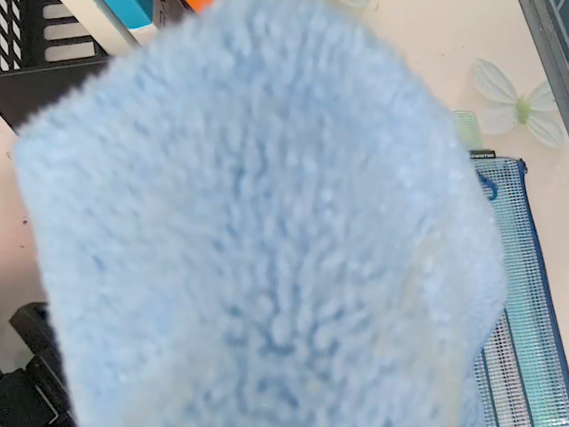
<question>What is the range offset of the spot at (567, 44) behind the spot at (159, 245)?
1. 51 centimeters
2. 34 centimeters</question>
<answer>1</answer>
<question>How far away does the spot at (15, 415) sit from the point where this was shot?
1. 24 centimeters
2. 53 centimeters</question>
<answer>1</answer>
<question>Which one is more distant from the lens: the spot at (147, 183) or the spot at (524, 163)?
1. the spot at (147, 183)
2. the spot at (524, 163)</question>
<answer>2</answer>
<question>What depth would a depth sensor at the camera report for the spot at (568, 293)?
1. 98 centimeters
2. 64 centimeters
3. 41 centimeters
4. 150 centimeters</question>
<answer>3</answer>
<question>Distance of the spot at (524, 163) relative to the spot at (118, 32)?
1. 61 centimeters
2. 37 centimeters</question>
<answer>2</answer>
